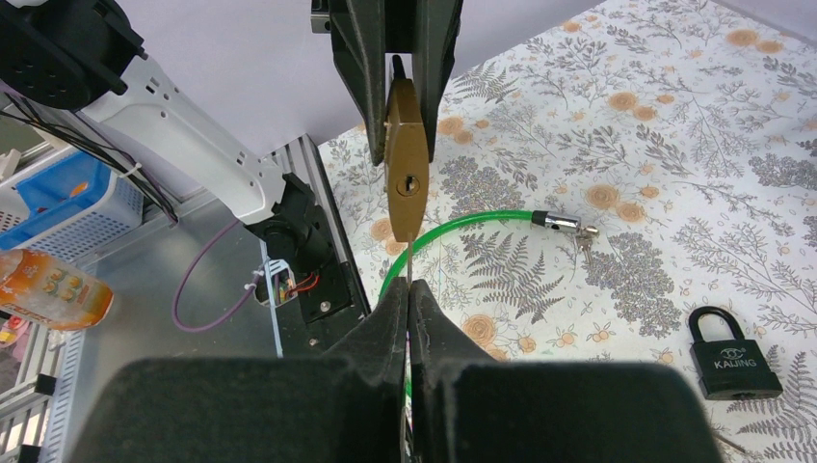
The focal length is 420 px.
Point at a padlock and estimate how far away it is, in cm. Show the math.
Location: (739, 378)
Opposite edges: (720, 309), (743, 398)
Apparent size = sqrt((743 - 720)^2 + (398 - 309)^2) = 92 px
Actual size: about 8.4 cm
Distance from the camera = focal length * actual size / apparent size = 420 * 8.4 / 92 = 38.3 cm
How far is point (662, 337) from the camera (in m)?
0.424
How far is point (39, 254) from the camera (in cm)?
61.4
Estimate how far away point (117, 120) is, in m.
0.367
